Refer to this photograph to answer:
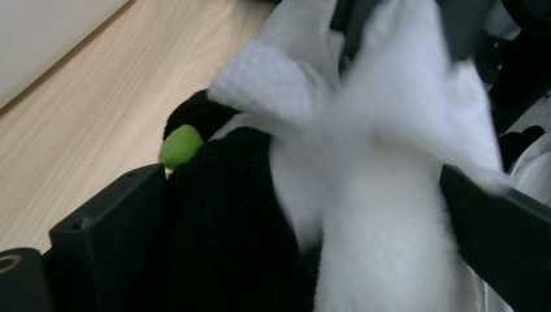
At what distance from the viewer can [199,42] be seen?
0.953 ft

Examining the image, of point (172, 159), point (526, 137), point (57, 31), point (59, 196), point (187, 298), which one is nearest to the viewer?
point (187, 298)

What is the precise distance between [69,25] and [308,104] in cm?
28.2

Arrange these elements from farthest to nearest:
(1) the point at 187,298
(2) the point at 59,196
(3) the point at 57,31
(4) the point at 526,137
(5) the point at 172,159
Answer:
(4) the point at 526,137, (3) the point at 57,31, (2) the point at 59,196, (5) the point at 172,159, (1) the point at 187,298

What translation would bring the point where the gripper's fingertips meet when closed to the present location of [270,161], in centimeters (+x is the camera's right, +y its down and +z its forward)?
(-1.1, -0.6, -3.8)

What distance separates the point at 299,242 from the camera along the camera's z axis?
2.75 inches

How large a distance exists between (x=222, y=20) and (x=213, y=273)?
0.983 feet

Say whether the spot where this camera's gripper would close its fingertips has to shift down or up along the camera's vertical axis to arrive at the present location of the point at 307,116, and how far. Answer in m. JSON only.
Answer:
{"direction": "up", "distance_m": 0.018}

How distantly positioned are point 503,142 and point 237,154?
43.2 centimetres

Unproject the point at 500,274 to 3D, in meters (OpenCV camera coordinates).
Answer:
(0.053, 0.028, 0.066)

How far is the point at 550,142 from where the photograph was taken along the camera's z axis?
12.99 inches

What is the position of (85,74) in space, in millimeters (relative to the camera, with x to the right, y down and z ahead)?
(-179, -77, 263)

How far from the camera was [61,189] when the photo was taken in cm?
21.4

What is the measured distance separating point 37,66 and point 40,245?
153mm

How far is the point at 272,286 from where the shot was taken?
0.07 m

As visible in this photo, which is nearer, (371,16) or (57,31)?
(371,16)

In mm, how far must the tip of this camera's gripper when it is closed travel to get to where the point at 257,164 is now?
39

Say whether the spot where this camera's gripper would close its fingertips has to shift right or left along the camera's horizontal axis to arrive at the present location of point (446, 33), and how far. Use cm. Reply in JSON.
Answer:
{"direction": "right", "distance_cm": 3.2}

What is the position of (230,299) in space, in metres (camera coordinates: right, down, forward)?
(-0.011, 0.035, 0.069)

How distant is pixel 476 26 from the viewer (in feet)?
0.24

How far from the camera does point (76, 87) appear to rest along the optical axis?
25.6 cm

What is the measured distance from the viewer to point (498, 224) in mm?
65

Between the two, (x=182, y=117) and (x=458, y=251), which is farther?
(x=182, y=117)

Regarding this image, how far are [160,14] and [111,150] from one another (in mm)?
166

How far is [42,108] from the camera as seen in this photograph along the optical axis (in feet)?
0.80

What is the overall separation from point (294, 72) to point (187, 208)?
48 millimetres

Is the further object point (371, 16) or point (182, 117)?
point (182, 117)
